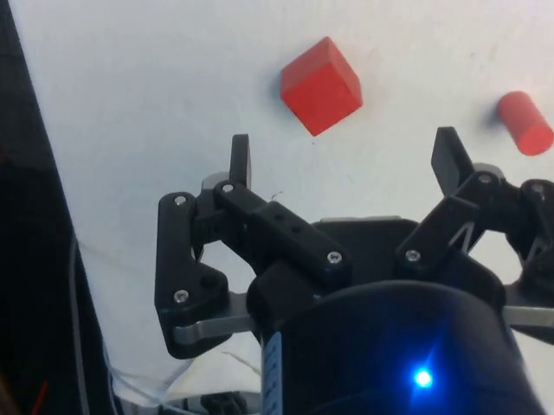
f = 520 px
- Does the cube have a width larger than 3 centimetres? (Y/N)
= Y
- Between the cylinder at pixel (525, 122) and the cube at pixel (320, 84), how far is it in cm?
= 16.9
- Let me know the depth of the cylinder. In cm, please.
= 42.9
